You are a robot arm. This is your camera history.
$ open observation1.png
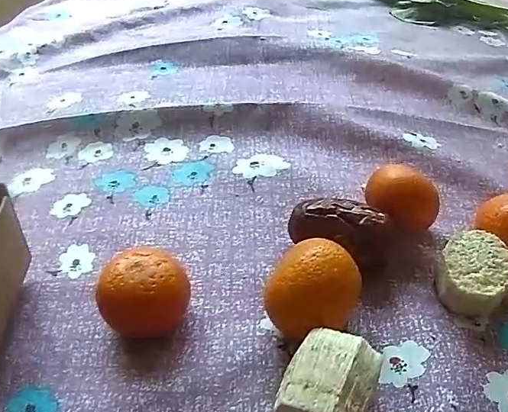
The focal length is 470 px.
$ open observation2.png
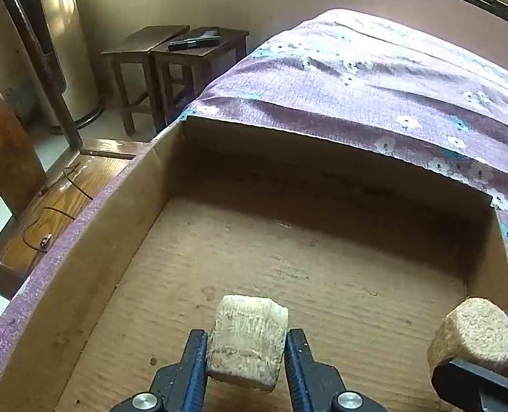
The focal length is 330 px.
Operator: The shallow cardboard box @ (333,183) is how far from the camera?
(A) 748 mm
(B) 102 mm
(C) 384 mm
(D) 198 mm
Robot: (D) 198 mm
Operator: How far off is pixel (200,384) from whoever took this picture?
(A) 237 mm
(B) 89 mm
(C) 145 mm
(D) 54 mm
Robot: (B) 89 mm
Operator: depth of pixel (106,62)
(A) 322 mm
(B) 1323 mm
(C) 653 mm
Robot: (B) 1323 mm
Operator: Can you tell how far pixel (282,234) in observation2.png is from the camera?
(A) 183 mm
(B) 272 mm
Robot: (A) 183 mm
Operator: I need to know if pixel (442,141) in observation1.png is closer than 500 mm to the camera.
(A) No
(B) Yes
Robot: (B) Yes
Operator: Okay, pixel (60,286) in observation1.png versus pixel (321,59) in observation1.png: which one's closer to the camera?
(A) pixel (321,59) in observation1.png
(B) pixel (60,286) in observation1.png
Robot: (B) pixel (60,286) in observation1.png
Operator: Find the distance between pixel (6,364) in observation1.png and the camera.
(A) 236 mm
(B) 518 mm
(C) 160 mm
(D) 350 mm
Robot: (C) 160 mm
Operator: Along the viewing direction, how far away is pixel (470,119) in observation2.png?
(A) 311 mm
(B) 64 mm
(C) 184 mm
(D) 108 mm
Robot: (A) 311 mm
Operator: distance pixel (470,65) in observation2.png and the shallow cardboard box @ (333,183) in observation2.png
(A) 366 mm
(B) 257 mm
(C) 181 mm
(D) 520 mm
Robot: (D) 520 mm
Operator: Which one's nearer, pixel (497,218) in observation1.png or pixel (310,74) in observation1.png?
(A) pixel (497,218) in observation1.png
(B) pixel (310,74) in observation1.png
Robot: (A) pixel (497,218) in observation1.png
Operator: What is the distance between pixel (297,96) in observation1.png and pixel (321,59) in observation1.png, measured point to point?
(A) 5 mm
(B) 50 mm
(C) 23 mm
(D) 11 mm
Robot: (B) 50 mm
